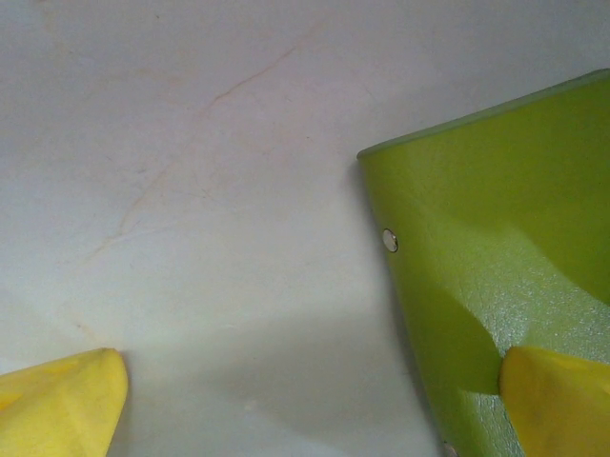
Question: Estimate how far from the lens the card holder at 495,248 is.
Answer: 8.8 cm

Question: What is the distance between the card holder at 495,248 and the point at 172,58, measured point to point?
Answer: 9.1 cm

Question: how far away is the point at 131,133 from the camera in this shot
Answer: 9.2 cm

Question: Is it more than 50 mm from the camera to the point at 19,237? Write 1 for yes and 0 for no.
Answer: 1

